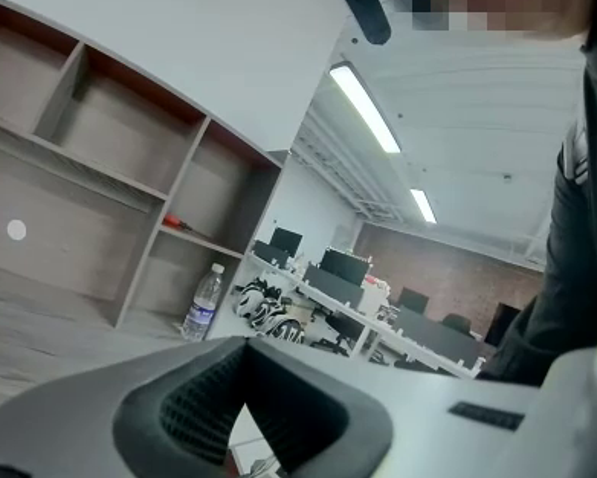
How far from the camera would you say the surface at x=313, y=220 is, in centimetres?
482.2 cm
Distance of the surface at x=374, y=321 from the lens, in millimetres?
2291 mm
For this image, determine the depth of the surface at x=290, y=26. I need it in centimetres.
65.3 cm
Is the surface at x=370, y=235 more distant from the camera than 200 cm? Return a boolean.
true
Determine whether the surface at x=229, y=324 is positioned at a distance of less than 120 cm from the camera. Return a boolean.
false
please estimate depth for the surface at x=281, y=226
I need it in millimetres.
4329 mm
